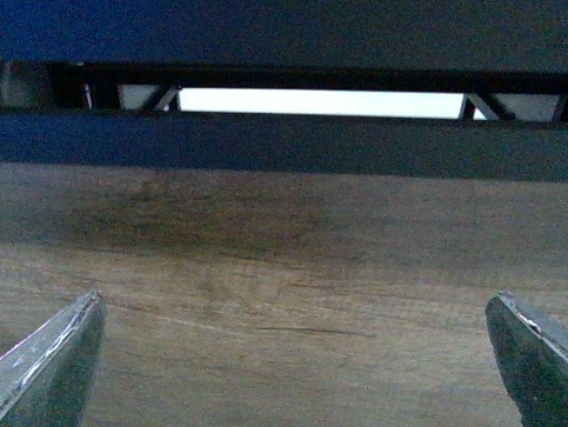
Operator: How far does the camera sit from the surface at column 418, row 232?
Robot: 0.257 metres
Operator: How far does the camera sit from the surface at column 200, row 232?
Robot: 0.254 metres
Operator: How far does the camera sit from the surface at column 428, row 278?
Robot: 0.251 metres
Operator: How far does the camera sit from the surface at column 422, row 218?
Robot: 0.260 metres
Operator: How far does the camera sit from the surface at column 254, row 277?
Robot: 0.254 metres
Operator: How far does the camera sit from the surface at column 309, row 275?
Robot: 0.254 metres
